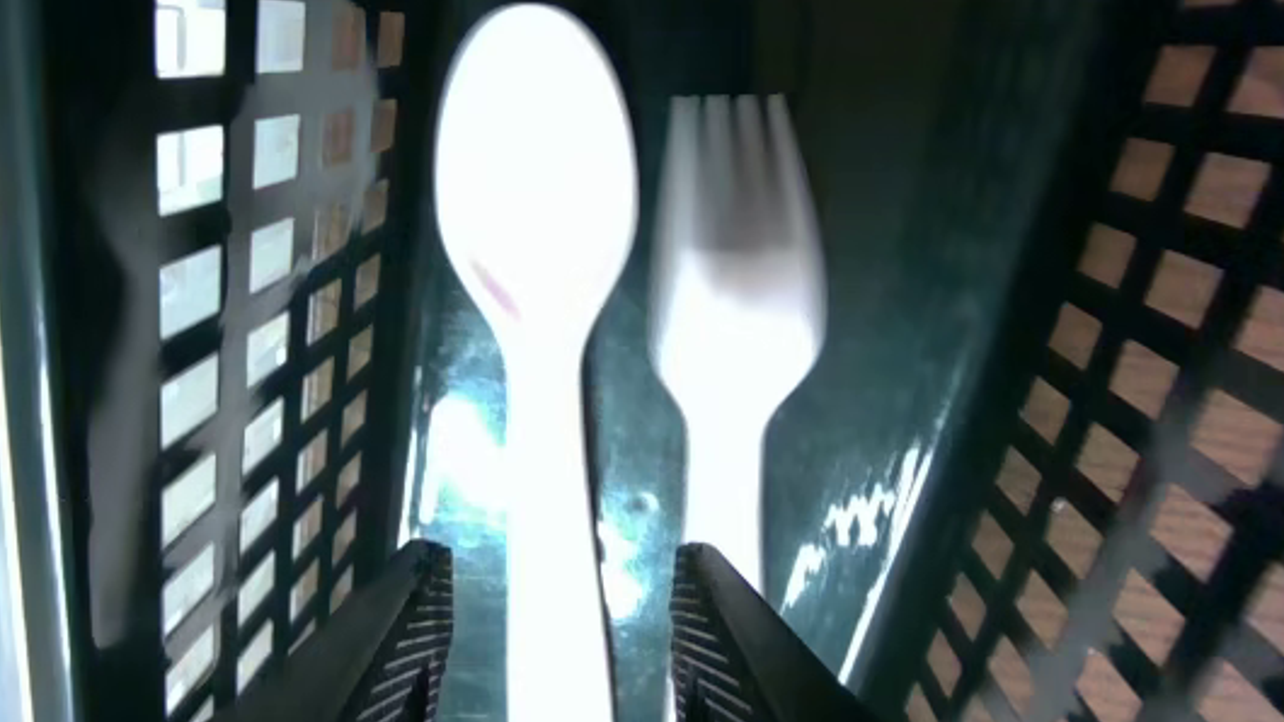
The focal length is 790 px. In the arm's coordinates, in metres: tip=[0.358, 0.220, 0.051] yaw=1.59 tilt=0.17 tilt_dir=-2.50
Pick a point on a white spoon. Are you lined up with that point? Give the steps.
White spoon: at (534, 144)
Where the gripper would land: (584, 436)
Offset right in the image ≈ -0.007 m
Offset up in the image ≈ 0.051 m
Image right, in the arm's axes = (cos(yaw), sin(yaw)) = (cos(1.59), sin(1.59)) = (-0.019, 1.000)
Image up, in the arm's axes = (-sin(yaw), cos(yaw)) = (-1.000, -0.019)
Move = offset right · image right + offset up · image up = -0.007 · (-0.019, 1.000) + 0.051 · (-1.000, -0.019) = (-0.051, -0.008) m
Target = tip + move = (0.358, 0.220) + (-0.051, -0.008) = (0.307, 0.212) m
Length of the move = √((-0.051)² + (-0.008)²) = 0.052 m
Lined up (within 0.02 m)? 0.052 ≥ 0.02, so no
